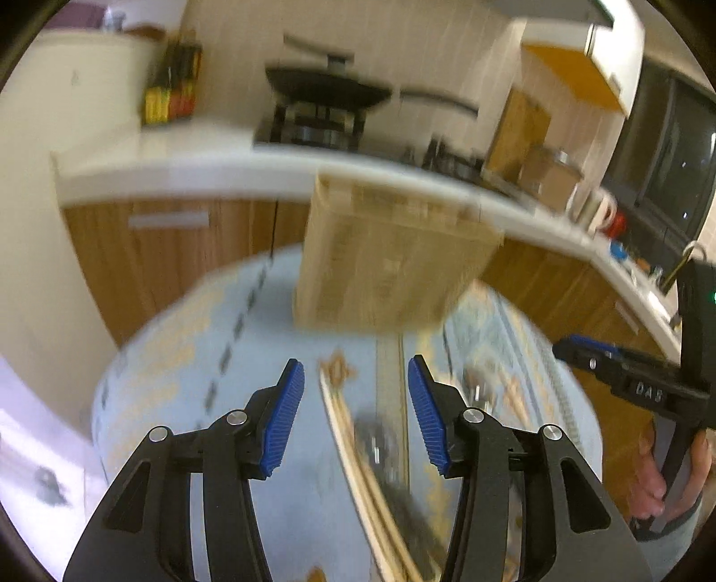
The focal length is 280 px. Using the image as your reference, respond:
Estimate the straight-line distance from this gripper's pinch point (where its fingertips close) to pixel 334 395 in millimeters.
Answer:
121

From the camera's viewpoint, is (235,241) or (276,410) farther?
(235,241)

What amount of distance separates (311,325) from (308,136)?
43.7 centimetres

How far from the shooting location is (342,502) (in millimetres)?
167

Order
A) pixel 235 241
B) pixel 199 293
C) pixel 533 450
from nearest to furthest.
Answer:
pixel 533 450 < pixel 199 293 < pixel 235 241

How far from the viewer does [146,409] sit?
165mm

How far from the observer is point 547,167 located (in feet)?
2.568

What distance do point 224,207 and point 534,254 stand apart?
752 mm

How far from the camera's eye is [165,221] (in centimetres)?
33.4

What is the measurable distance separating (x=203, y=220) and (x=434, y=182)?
1.326ft

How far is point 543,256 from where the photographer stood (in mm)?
668

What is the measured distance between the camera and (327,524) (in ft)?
0.495

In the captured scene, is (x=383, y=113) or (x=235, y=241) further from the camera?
(x=383, y=113)

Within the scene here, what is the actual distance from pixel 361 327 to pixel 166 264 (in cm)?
35.9

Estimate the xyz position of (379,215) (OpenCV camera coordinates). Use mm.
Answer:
(16, -61, 197)

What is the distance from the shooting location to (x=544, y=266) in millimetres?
704

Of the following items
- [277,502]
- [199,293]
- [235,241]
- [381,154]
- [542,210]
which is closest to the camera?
[277,502]

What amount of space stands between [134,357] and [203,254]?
24.4 cm

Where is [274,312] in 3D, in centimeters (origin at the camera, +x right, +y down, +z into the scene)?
(-9.0, 1.7, 28.8)

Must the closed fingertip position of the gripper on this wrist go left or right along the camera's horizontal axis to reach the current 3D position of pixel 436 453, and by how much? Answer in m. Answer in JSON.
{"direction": "right", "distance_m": 0.025}

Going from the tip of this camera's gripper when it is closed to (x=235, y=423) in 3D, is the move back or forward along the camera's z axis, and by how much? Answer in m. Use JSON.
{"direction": "back", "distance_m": 0.059}

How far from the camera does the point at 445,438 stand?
0.236ft

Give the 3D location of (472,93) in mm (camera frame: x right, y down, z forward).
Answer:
(461, -815, 808)

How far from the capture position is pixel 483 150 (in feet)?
3.293

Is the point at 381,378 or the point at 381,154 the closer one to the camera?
the point at 381,378

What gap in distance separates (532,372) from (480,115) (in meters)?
1.063

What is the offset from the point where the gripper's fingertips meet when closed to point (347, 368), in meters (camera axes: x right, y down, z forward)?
(-0.010, 0.036, 0.132)
